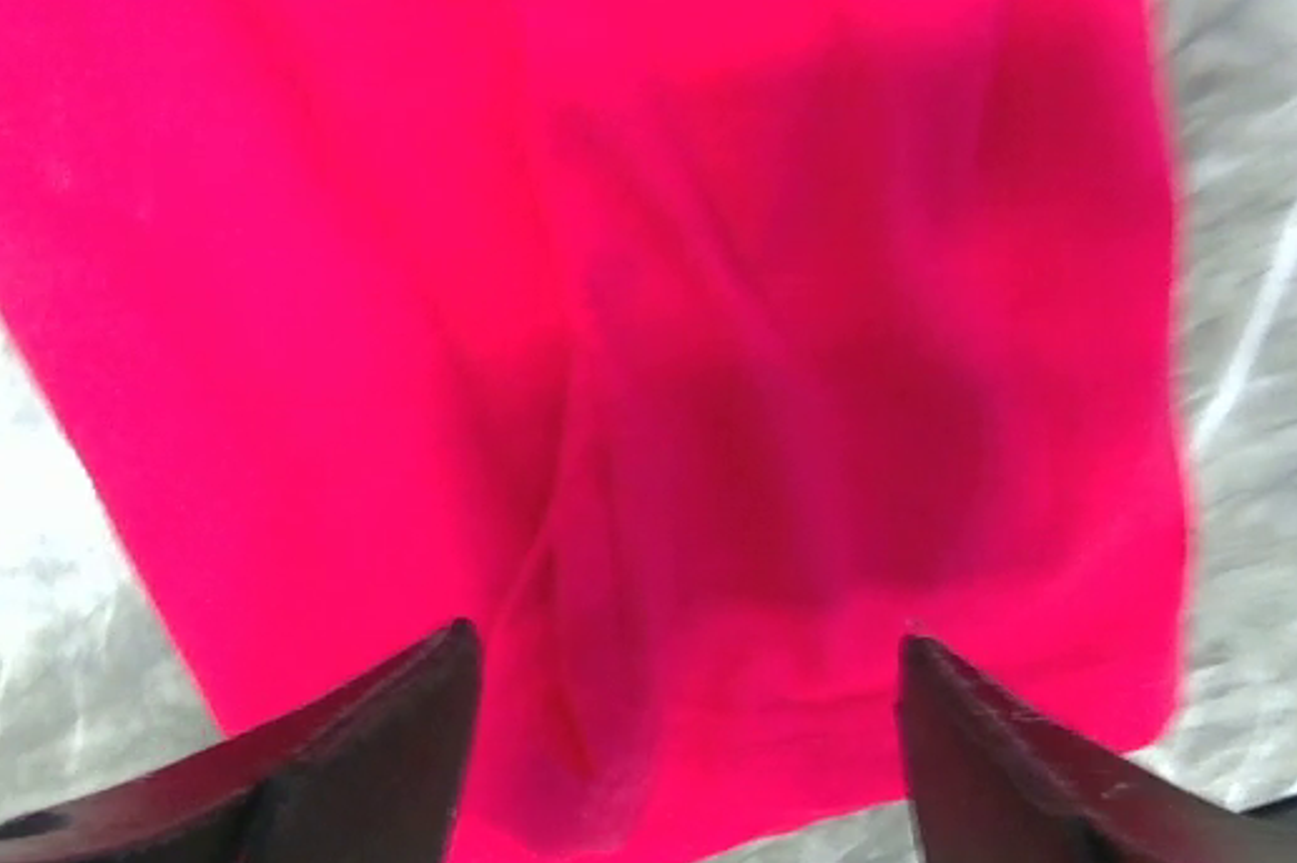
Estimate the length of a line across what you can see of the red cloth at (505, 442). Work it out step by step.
Real size ≈ 20.6 cm
Endpoints: (76, 442), (1172, 442)
Size in the image = 1172 − 76 = 1096 px
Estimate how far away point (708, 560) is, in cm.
19.0
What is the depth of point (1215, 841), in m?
0.072
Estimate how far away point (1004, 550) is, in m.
0.204
